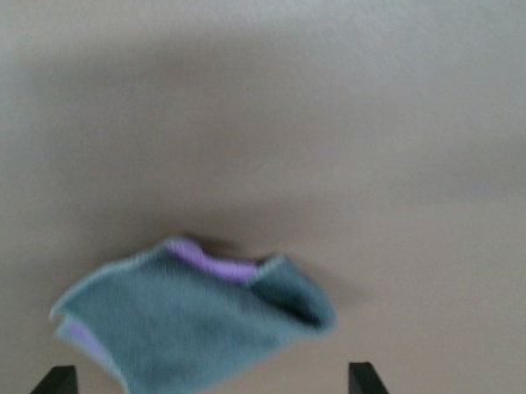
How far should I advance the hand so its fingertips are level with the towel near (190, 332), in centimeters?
16.7
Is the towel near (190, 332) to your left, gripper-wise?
yes
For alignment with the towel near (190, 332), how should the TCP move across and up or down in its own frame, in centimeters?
2.8 to the left and 5.4 down
